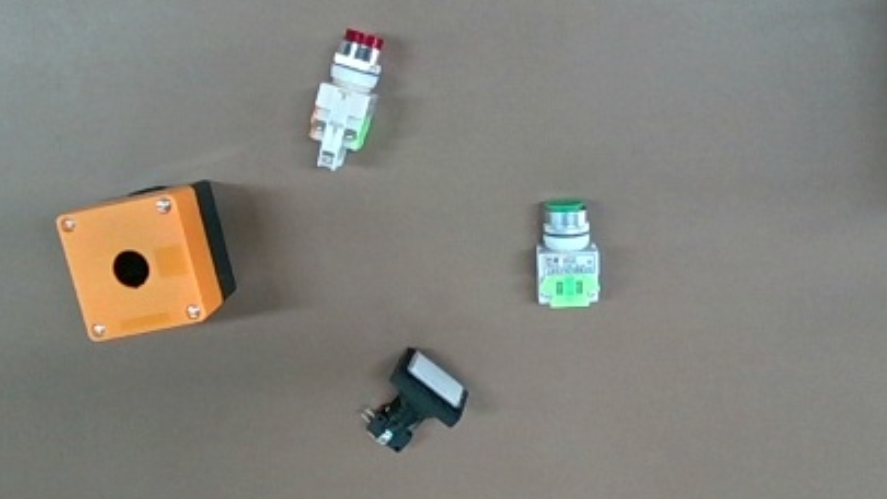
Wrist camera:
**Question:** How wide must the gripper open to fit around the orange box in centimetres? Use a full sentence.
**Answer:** A grasp on the orange box requires a jaw opening of about 8.8 cm.

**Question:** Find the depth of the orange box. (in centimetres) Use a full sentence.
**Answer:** The distance between the camera and the orange box comes out to 48.3 cm.

